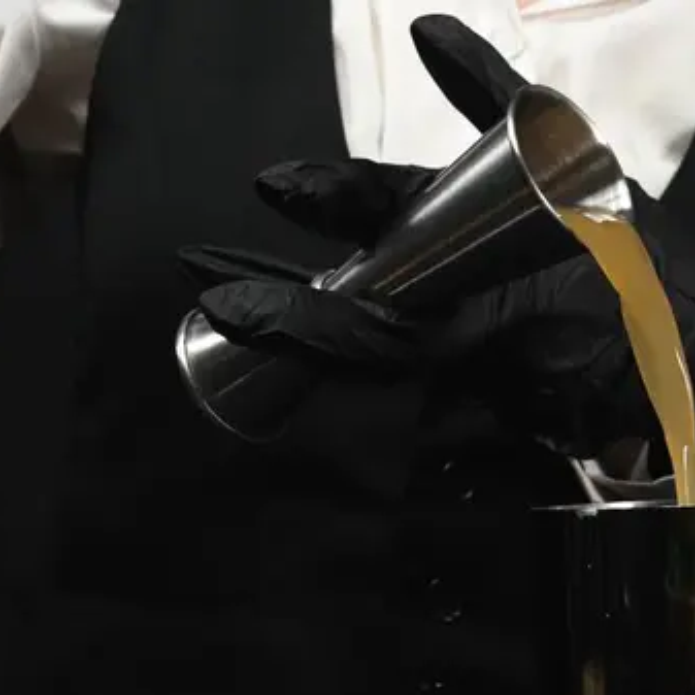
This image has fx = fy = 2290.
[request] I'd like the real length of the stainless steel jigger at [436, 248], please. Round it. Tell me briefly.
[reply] Estimated 0.13 m.
